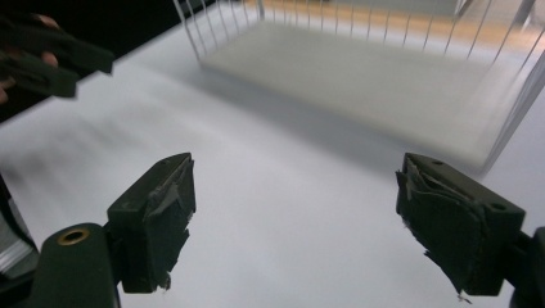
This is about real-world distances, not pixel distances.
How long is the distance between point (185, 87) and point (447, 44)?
1.173 feet

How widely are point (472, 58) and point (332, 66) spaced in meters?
0.162

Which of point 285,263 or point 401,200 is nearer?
point 401,200

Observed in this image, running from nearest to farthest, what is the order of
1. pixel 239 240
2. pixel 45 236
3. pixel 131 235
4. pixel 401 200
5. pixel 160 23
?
pixel 131 235
pixel 401 200
pixel 239 240
pixel 45 236
pixel 160 23

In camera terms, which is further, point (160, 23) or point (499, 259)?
point (160, 23)

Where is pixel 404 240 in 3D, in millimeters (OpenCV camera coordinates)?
(102, 67, 214)

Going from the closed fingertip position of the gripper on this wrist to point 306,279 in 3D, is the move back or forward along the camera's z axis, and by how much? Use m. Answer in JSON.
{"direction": "forward", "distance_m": 0.096}

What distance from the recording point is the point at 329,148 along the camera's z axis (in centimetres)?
28.8

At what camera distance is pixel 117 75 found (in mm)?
473

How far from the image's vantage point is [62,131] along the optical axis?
390mm

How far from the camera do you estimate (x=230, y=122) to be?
1.130 feet

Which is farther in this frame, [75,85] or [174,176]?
[75,85]

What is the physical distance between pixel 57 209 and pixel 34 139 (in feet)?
0.523

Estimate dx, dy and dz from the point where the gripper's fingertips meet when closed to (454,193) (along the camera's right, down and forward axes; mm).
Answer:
(38, 4, -41)

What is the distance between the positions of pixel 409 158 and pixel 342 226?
0.505 ft

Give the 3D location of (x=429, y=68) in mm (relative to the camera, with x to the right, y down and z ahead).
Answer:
(184, -99, 323)

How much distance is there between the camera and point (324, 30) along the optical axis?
435mm

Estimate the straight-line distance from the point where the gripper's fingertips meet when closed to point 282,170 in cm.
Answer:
16.9

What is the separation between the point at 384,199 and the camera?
0.239m

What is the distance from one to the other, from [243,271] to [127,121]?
0.275m

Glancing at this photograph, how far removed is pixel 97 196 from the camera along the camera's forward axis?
0.985 ft

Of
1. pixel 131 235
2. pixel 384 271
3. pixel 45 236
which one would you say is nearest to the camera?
pixel 131 235

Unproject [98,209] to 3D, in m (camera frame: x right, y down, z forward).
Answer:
(-0.180, 0.058, 0.288)

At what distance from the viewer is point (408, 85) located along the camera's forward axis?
30.8 cm

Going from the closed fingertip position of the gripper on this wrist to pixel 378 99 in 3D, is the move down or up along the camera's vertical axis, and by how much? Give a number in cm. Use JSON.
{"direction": "up", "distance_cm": 6.5}

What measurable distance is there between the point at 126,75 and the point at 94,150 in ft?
0.574

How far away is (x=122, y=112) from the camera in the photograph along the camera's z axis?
15.67 inches
